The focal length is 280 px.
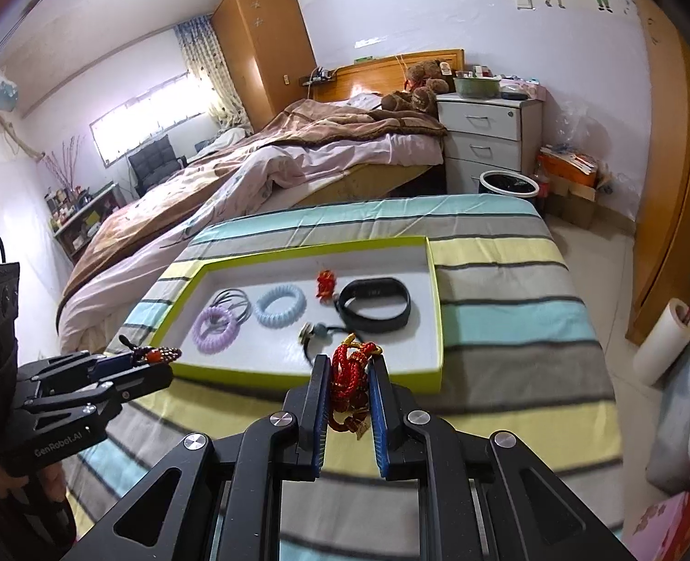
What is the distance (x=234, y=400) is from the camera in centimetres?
21.1

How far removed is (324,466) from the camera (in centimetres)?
15.7

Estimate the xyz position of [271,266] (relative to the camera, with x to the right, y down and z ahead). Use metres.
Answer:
(-0.085, -0.017, 0.322)

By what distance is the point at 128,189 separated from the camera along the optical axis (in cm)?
204.6

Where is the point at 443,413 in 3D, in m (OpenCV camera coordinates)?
(0.067, 0.089, 0.167)

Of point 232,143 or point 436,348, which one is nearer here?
point 436,348

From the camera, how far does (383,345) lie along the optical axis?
0.726 ft

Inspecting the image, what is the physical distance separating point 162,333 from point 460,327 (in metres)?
0.299

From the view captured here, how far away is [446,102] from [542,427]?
1.263m

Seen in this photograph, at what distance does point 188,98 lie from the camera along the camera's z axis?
2.129m

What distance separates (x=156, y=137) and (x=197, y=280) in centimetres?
281.2

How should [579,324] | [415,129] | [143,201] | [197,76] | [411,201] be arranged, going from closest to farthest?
[579,324], [411,201], [415,129], [143,201], [197,76]

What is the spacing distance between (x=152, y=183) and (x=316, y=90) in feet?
5.553

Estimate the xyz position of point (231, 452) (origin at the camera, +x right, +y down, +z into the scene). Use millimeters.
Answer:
(-33, 49, 66)

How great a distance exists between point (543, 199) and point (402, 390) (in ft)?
4.640

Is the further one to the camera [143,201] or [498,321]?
[143,201]

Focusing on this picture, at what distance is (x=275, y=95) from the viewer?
1990mm

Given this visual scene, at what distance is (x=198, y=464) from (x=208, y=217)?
29.86 inches

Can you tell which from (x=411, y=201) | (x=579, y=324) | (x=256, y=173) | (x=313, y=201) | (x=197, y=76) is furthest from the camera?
(x=197, y=76)

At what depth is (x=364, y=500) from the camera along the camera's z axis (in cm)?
13.4

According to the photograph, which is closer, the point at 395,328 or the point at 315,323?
the point at 395,328

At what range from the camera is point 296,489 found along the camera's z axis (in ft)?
0.480

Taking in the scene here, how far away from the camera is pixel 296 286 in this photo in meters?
0.305
